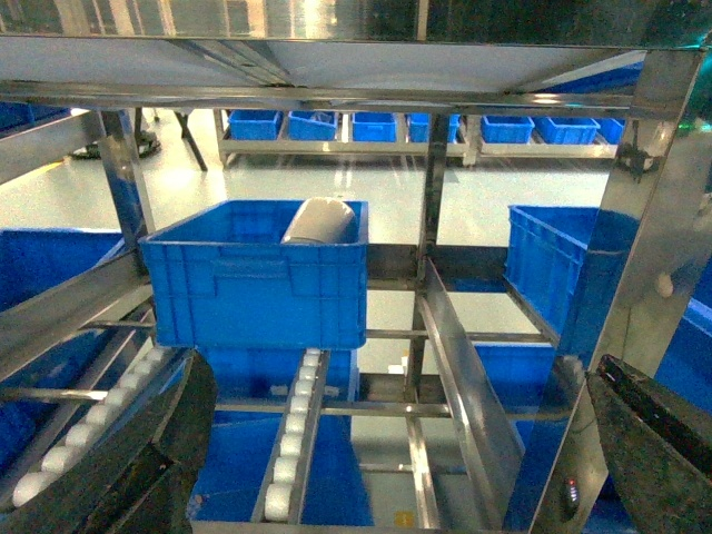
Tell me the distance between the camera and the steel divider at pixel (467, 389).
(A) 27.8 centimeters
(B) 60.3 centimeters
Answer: B
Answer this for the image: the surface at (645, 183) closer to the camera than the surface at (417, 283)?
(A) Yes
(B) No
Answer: A
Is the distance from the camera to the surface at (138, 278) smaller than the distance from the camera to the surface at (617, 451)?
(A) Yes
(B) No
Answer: B
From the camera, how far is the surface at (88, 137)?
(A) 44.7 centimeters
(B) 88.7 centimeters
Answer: B
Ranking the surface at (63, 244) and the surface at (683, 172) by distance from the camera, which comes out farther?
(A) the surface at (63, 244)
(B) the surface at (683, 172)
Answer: A
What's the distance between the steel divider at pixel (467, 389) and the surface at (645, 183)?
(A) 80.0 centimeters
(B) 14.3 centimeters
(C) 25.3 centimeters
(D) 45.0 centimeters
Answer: D
